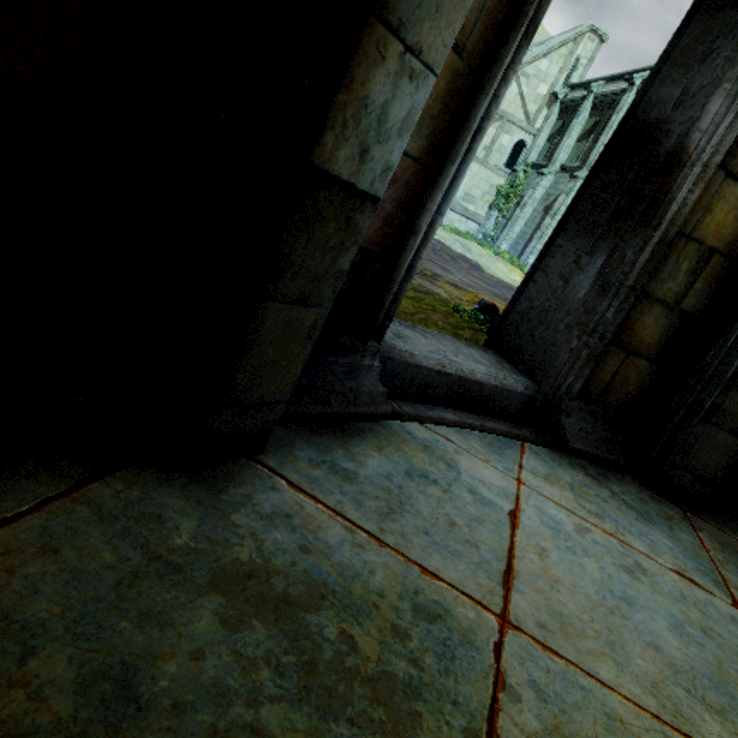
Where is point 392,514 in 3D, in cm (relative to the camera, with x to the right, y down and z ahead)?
(8, 50, 192)

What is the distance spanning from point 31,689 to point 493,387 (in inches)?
108

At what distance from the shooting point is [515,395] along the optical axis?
11.3ft

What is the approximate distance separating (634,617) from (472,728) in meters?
1.07

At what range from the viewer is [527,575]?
195cm

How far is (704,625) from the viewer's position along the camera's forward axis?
7.28ft

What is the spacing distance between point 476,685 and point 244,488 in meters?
0.82

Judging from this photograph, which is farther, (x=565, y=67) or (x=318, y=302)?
(x=565, y=67)

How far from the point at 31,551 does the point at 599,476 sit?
10.1 feet

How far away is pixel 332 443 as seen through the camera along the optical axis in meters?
2.19

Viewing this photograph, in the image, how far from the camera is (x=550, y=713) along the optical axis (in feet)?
4.62

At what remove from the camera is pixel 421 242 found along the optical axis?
251 cm

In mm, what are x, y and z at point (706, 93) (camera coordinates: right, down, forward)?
(1942, -1587, 3056)

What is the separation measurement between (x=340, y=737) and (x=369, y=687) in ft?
0.48

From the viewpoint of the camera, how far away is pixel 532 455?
3.17 meters

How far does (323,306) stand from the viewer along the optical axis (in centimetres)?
169

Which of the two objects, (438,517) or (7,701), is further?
(438,517)

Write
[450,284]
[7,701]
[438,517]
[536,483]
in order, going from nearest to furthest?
[7,701], [438,517], [536,483], [450,284]

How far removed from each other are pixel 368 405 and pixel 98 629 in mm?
1480

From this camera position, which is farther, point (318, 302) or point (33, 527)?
point (318, 302)

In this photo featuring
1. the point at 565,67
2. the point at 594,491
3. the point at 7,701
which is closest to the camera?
the point at 7,701

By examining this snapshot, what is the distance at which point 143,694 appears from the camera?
3.30 feet

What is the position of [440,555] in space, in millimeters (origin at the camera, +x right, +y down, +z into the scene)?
(236, 607, 1822)
